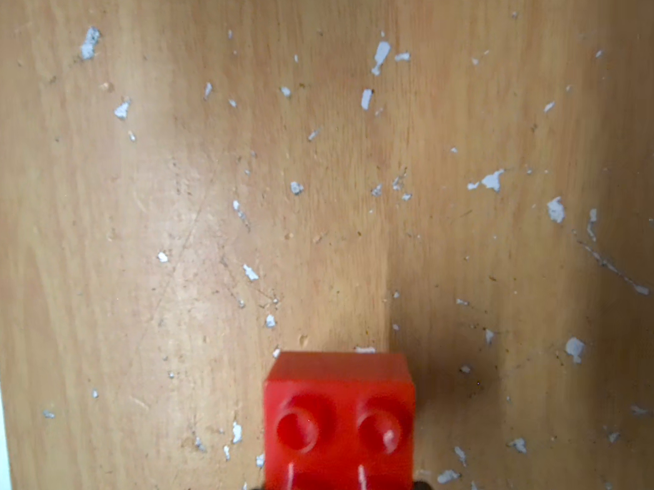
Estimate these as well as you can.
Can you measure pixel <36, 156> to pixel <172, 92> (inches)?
Roughly 2.4 in in a straight line.
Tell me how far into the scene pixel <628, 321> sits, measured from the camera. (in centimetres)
The depth is 15.6 cm.
